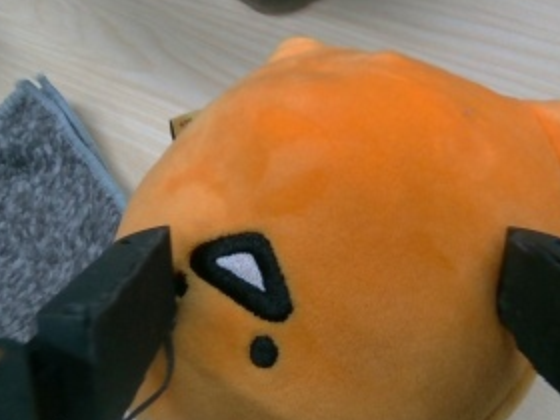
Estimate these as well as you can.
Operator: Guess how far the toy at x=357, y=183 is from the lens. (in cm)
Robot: 8.2
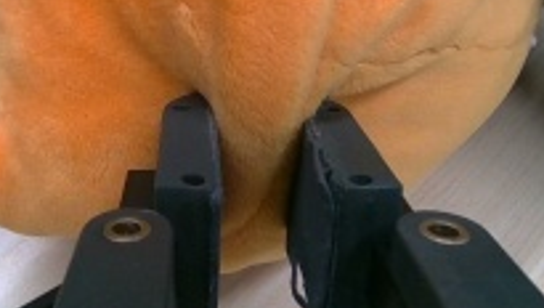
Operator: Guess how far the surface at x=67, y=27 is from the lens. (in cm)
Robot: 9.2
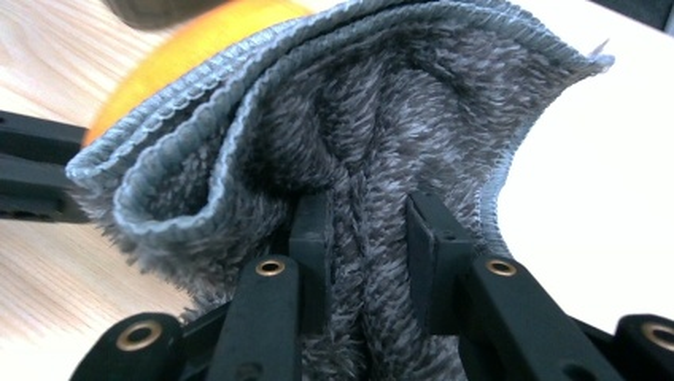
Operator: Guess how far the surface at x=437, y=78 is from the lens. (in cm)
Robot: 10.3
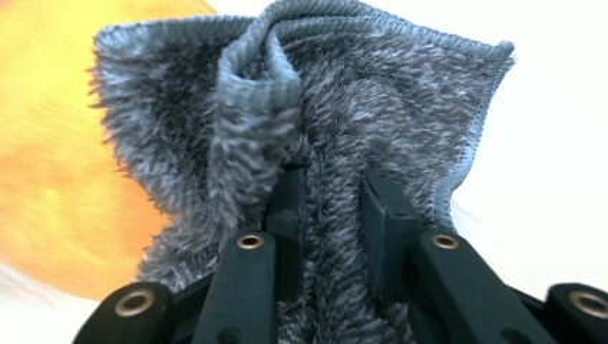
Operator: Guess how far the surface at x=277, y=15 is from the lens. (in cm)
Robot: 9.9
